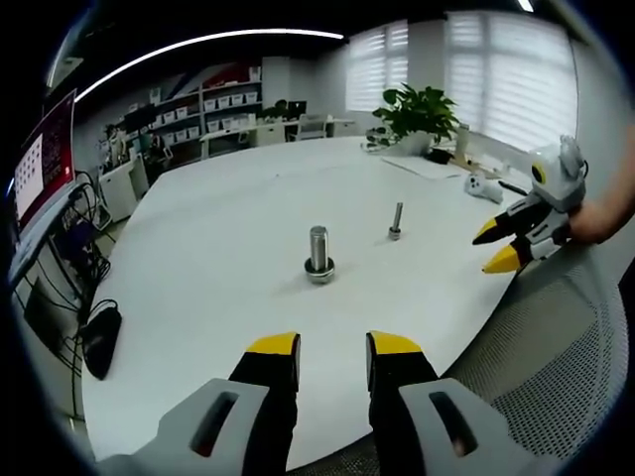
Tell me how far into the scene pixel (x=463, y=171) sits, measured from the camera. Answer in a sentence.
That's 74.6 cm.
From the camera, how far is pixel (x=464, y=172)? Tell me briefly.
Around 73.7 cm.
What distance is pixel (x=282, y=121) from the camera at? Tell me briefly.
Approximately 313.9 cm.
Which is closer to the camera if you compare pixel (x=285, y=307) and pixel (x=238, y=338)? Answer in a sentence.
It's pixel (x=238, y=338).
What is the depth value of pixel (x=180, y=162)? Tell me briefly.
Approximately 392.1 cm.
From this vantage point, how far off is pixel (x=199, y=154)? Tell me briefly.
About 413.5 cm.
